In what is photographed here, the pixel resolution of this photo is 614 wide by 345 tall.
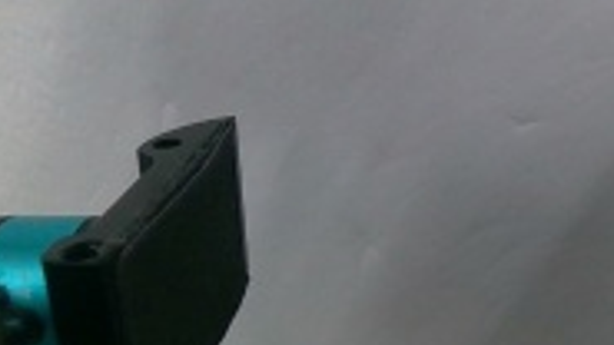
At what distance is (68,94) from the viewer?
14.2cm

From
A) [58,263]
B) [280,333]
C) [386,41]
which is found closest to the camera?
[58,263]

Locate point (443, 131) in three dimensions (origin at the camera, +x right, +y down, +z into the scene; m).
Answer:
(0.024, -0.007, 0.123)

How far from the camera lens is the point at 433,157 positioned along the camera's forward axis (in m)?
0.12

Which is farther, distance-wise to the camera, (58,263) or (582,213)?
(582,213)

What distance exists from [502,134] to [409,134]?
0.02 meters

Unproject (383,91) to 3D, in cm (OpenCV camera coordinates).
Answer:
(1.3, -1.4, 12.4)

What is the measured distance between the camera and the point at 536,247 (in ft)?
0.41

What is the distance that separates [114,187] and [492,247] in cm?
7.3

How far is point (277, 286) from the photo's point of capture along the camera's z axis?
0.14m

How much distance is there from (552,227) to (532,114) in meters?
0.02

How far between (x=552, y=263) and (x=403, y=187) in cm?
3.0

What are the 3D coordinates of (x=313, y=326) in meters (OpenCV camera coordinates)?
(0.002, 0.030, 0.145)

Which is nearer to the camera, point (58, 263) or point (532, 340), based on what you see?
point (58, 263)

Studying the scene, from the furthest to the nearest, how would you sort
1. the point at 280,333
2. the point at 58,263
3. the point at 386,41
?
1. the point at 280,333
2. the point at 386,41
3. the point at 58,263

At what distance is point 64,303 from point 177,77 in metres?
0.07

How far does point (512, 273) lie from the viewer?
0.13 m

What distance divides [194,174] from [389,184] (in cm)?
4.9

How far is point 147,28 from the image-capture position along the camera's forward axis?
0.434ft

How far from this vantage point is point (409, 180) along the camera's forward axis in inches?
5.04

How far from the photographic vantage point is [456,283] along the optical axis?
0.13m

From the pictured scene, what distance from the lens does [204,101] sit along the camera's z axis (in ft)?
0.44

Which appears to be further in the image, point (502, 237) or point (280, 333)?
point (280, 333)
